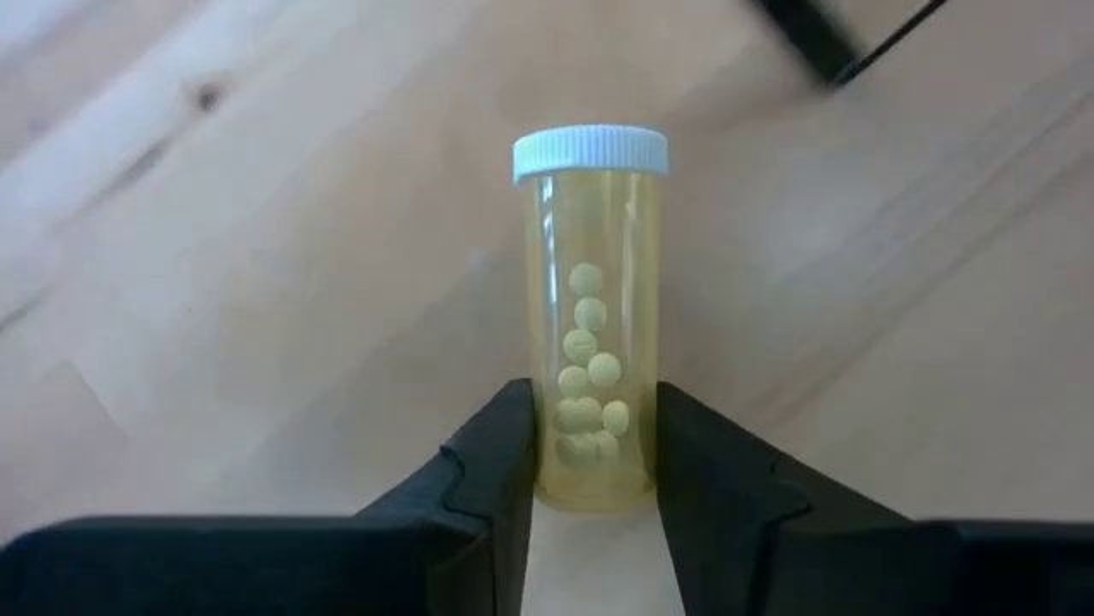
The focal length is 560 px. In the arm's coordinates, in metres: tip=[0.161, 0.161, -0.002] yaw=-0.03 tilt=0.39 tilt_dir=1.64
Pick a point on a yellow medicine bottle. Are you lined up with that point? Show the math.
Yellow medicine bottle: at (590, 257)
Spot straight below the gripper: (602, 409)
Offset right in the picture ≈ -0.003 m
Offset up in the picture ≈ 0.028 m
Picture right, in the arm's axes = (cos(yaw), sin(yaw)) = (cos(-0.03), sin(-0.03)) = (1.000, -0.030)
Picture up, in the arm's axes = (-sin(yaw), cos(yaw)) = (0.030, 1.000)
Move = offset right * picture right + offset up * picture up = -0.003 * (1.000, -0.030) + 0.028 * (0.030, 1.000) = (-0.002, 0.028) m
New position = tip + move = (0.161, 0.161) + (-0.002, 0.028) = (0.159, 0.189) m
Length of the move = sqrt((-0.002)^2 + 0.028^2) = 0.028 m
Lined up (within 0.02 m)? 0.028 >= 0.02, so no
